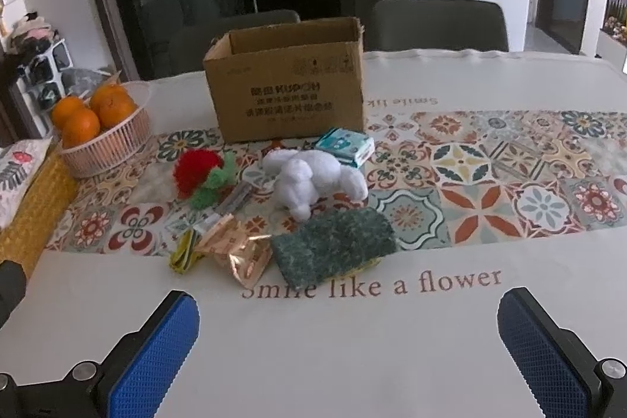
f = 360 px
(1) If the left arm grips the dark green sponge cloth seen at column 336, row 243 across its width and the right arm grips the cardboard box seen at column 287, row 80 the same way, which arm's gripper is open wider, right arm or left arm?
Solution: right arm
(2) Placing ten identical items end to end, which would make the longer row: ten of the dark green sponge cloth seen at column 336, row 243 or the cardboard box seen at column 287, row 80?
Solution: the cardboard box
